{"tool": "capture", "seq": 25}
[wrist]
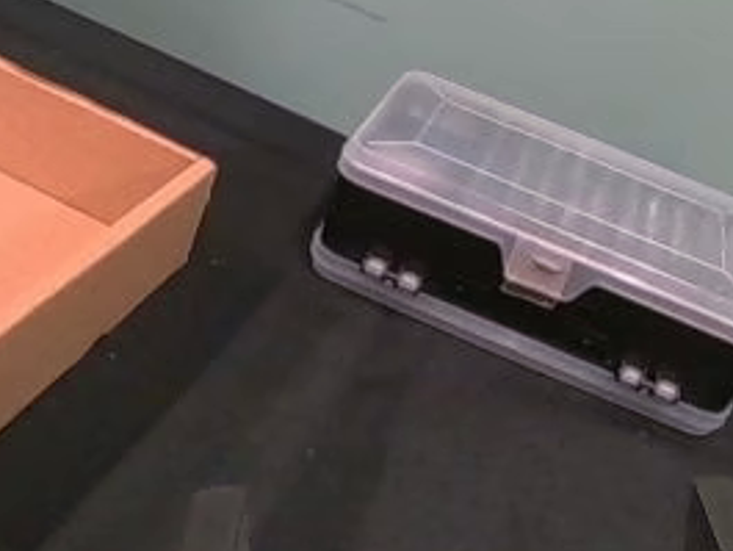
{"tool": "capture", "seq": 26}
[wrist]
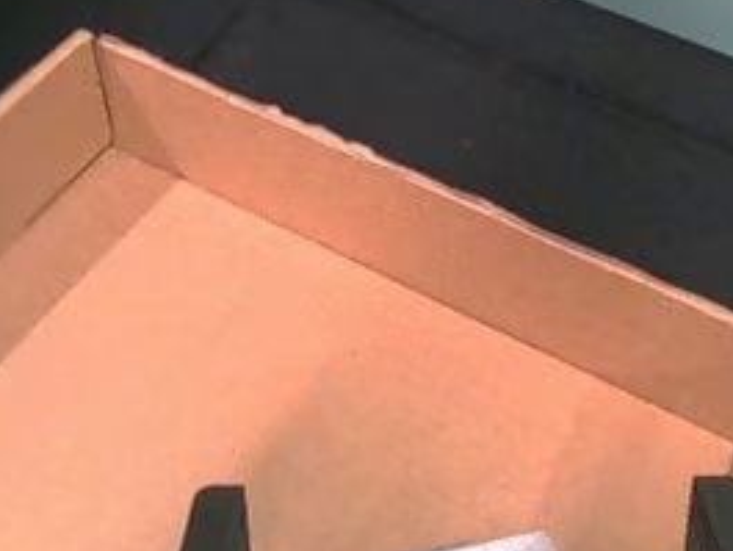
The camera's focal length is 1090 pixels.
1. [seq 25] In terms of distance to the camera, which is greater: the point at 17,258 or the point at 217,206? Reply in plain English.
The point at 217,206, I'd say.
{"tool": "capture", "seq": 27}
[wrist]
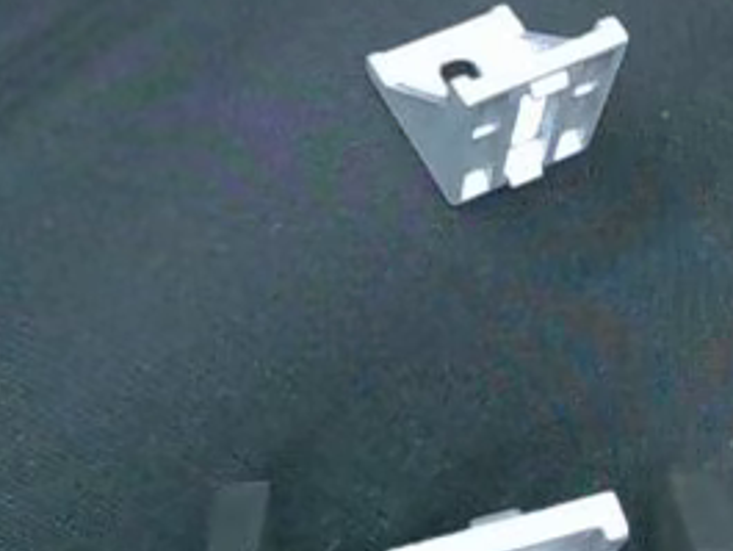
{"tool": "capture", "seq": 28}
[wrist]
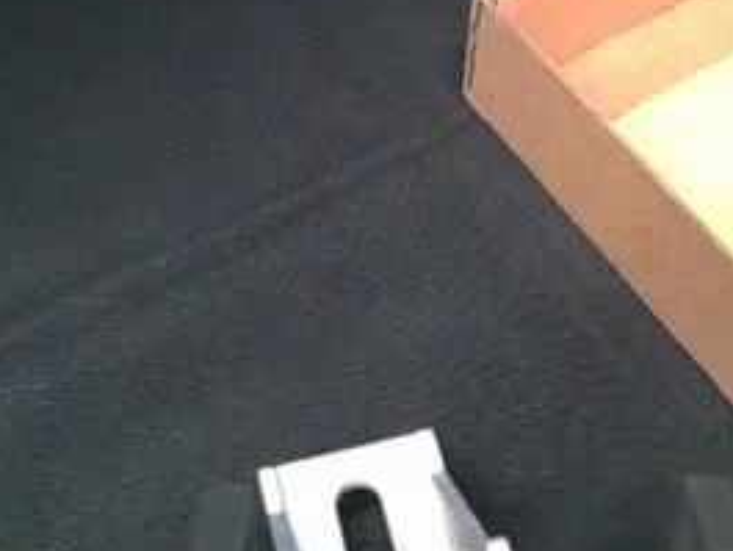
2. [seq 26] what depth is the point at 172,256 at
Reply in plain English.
0.284 m or so.
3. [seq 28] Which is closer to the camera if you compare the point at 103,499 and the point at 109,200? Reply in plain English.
The point at 103,499 is in front.
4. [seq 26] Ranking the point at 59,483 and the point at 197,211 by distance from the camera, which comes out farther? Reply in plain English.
That would be the point at 197,211.
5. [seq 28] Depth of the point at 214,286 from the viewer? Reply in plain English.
About 0.243 m from the camera.
